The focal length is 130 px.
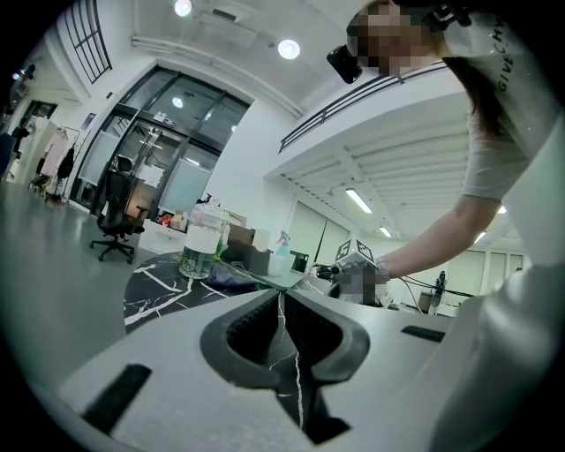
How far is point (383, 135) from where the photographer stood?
1.407m

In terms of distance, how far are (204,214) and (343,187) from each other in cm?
332.5

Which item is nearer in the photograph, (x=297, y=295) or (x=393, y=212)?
(x=297, y=295)

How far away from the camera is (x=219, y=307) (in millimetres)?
67

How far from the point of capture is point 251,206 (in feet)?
10.415

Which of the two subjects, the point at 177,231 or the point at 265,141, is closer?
the point at 177,231

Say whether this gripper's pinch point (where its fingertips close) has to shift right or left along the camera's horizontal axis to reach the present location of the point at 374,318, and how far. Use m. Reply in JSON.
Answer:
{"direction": "right", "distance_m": 0.039}

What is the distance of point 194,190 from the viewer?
2658 millimetres

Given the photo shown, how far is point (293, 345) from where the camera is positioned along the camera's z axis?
0.157 meters

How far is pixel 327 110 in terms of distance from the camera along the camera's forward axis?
7.060 ft

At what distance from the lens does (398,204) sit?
279.8 cm

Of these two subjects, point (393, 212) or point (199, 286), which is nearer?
point (199, 286)

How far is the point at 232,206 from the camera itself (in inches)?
115.63

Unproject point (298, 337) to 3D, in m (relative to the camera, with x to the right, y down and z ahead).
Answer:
(0.011, 0.081, 0.079)

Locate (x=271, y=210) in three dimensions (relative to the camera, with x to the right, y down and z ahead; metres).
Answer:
(-0.303, -0.408, 3.483)

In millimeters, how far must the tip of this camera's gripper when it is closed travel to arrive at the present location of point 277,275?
450

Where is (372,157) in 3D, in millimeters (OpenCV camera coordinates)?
(1546, -1178, 1886)

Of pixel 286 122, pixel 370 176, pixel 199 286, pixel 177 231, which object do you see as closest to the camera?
pixel 199 286

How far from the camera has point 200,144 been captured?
103.59 inches

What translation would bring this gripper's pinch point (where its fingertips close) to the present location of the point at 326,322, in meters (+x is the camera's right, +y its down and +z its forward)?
(0.014, -0.004, -0.053)

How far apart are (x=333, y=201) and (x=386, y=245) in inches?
118.84

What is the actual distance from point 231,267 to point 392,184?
3.273 metres

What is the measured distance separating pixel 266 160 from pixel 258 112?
150.5 cm

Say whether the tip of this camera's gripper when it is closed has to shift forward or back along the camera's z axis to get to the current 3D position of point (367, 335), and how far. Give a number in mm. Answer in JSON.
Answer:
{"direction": "back", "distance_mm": 70}

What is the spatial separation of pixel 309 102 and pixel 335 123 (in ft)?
8.299

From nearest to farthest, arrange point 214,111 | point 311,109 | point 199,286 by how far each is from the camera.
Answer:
point 199,286
point 214,111
point 311,109

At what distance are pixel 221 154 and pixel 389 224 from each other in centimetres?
562.4
